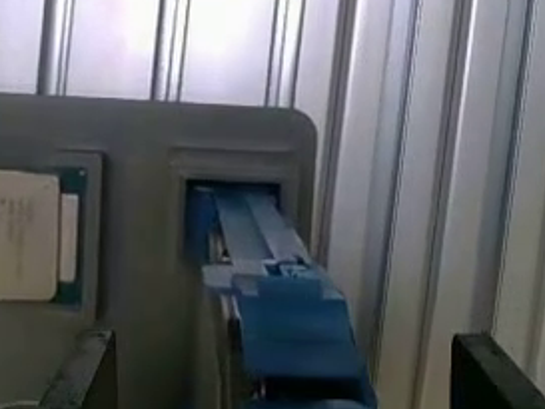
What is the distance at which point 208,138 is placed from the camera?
0.26m

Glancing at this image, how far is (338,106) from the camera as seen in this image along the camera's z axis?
10.70 inches

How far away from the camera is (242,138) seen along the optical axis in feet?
0.86

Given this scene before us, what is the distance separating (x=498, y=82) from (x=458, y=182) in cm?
3.7

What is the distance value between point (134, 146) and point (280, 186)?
5.8 centimetres

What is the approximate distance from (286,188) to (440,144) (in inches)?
2.87

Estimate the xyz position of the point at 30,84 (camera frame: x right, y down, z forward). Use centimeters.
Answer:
(-8.2, -4.1, 26.1)

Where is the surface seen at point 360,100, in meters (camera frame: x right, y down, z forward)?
(0.030, -0.036, 0.272)

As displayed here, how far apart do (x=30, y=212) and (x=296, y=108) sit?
95 mm

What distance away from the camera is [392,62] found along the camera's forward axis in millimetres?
271

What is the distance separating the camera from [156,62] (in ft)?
0.87

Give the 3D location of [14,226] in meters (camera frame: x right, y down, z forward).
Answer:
(-0.082, 0.007, 0.249)

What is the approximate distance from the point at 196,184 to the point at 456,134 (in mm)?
95

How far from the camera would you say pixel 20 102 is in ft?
0.84

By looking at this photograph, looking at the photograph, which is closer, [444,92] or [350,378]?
[350,378]

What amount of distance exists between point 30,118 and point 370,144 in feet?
0.38

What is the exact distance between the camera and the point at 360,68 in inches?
10.65

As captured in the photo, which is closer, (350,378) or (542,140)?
(350,378)

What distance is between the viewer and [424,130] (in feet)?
0.90

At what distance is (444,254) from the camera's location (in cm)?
28.3
